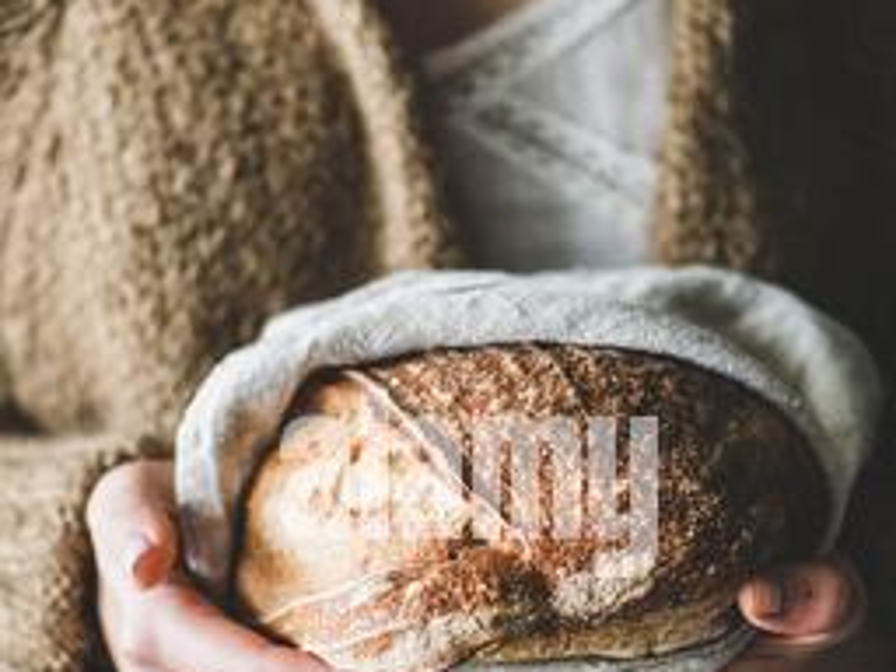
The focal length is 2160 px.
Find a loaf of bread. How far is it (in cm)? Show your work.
Pixel: (460, 519)
Opposite edges: (243, 533), (824, 484)
Size in the image = √((824 − 243)² + (533 − 484)²) = 583 px
Actual size ≈ 19.2 cm
Distance from the camera = focal length × actual size / size in the image = 2160 × 19.2 / 583 = 71.1 cm
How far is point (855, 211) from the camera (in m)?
1.00
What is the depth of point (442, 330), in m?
0.72
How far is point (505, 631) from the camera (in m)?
0.70
